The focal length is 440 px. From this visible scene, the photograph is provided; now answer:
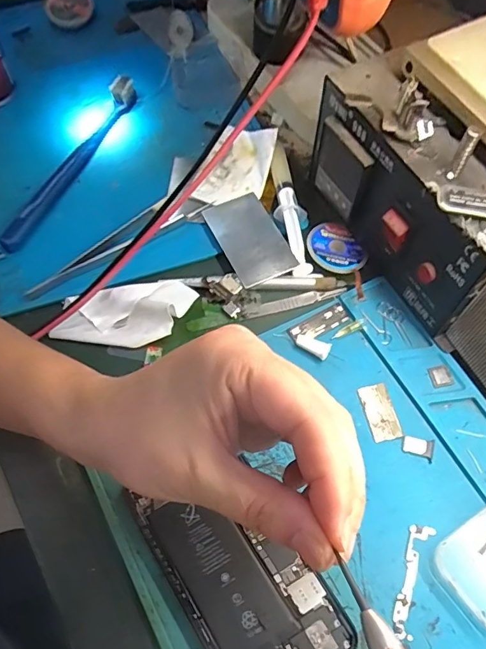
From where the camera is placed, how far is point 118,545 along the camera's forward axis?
0.236 metres

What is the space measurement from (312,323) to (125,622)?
8.86 inches

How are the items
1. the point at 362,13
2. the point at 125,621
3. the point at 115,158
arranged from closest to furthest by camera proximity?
the point at 125,621 → the point at 362,13 → the point at 115,158

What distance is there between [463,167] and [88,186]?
273mm

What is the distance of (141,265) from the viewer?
1.156 feet

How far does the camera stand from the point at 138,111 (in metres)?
0.435

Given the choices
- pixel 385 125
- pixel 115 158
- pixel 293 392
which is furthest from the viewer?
pixel 115 158

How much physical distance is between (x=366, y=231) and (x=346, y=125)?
0.221 feet

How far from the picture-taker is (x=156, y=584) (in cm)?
22.4

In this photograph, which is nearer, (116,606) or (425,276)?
(116,606)

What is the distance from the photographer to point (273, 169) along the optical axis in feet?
1.258

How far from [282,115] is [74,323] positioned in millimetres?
255

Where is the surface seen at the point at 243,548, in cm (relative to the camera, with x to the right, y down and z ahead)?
(0.0, 12.9, 23.0)

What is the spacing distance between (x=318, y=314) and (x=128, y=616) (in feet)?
0.759

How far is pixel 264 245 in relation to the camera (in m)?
0.355

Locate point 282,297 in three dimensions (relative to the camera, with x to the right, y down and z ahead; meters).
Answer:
(0.028, -0.014, 0.337)

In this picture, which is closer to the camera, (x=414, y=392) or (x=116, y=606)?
(x=116, y=606)

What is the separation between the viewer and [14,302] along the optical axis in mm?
333

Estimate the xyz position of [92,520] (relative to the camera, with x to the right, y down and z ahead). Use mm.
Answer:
(-92, 120, 249)

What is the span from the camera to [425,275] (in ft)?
0.950

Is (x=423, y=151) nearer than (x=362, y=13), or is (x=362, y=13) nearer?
(x=362, y=13)

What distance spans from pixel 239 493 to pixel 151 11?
498 mm

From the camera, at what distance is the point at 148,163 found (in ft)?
1.351
